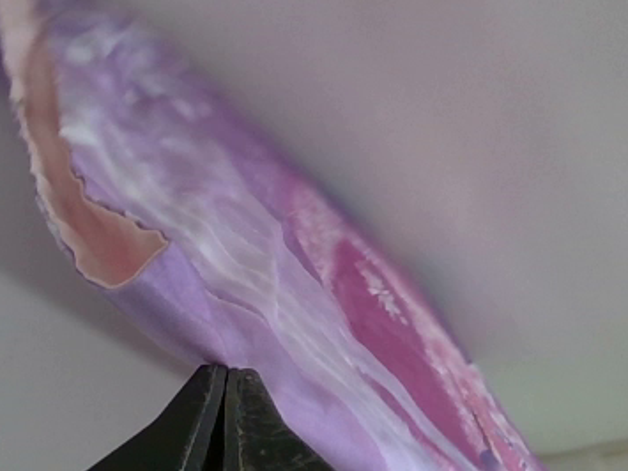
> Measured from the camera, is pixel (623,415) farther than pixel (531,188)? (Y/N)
Y
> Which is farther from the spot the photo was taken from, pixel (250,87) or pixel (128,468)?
Pixel (250,87)
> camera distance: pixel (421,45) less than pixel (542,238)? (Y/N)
Y
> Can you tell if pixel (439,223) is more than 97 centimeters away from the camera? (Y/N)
N
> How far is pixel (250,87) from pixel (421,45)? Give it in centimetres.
Approx. 10.9 centimeters
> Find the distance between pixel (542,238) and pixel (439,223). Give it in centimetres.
Approx. 8.3 centimeters
